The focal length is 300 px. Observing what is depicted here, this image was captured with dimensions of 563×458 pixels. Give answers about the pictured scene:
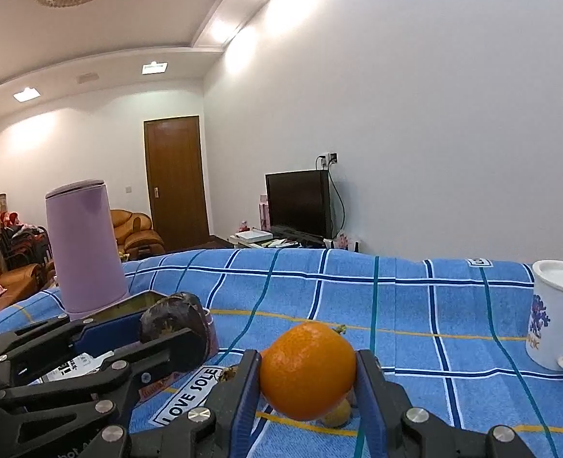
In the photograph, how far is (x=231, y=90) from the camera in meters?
3.29

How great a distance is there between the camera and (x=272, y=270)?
1.447ft

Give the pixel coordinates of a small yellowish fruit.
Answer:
(337, 415)

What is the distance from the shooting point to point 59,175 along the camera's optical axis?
11.133ft

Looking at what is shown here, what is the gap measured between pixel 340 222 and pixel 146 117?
361.6cm

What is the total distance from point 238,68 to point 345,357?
360.2 cm

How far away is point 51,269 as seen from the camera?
2.66m

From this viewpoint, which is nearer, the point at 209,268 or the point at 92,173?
the point at 209,268

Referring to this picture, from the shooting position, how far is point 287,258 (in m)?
0.45

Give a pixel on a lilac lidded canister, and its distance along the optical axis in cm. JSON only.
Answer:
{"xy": [84, 253], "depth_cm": 41.7}

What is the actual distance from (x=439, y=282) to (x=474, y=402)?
7.29 inches

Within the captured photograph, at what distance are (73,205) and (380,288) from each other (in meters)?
0.49

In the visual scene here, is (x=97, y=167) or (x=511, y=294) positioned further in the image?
(x=97, y=167)

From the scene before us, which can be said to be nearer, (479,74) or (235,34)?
(479,74)

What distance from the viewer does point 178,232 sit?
4359mm

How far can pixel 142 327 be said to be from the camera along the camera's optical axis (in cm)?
14.9

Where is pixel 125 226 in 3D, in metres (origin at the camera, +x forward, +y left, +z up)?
(3.528, 2.049, 0.103)

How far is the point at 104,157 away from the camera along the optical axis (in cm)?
372.8

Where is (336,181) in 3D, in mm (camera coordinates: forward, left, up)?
(1916, -356, 315)
